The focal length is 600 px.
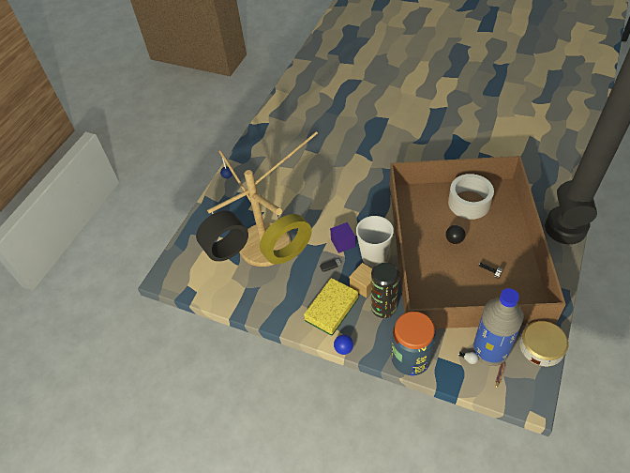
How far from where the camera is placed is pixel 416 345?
3.473 feet

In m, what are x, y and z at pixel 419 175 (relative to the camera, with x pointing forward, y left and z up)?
(1.430, -0.251, 0.145)

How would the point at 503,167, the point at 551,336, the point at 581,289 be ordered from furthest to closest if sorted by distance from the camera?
the point at 581,289, the point at 503,167, the point at 551,336

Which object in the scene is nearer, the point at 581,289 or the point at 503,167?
the point at 503,167

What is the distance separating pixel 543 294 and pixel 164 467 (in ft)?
3.722

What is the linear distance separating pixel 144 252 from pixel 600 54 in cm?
160.6

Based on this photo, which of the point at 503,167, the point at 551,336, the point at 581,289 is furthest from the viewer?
the point at 581,289

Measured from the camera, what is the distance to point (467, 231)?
1.353 m

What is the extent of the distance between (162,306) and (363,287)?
0.990 metres

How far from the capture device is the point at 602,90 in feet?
5.290

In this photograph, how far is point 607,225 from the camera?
2085 millimetres

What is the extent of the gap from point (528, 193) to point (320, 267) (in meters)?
0.490

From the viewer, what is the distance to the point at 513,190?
1.418 meters

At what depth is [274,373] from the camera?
183.3 cm

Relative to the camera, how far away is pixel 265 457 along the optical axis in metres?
1.680

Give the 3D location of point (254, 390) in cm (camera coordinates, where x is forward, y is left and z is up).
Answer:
(180.4, 18.3, -46.6)

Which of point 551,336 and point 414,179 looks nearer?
point 551,336

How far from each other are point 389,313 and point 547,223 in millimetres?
420

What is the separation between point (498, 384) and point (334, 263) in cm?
42.1

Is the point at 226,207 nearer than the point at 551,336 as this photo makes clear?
No

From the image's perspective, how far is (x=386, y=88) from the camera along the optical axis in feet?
5.510

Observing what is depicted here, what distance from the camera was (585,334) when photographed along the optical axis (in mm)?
1841

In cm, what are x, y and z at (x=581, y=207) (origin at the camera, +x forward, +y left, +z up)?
(122.5, -54.7, 5.9)
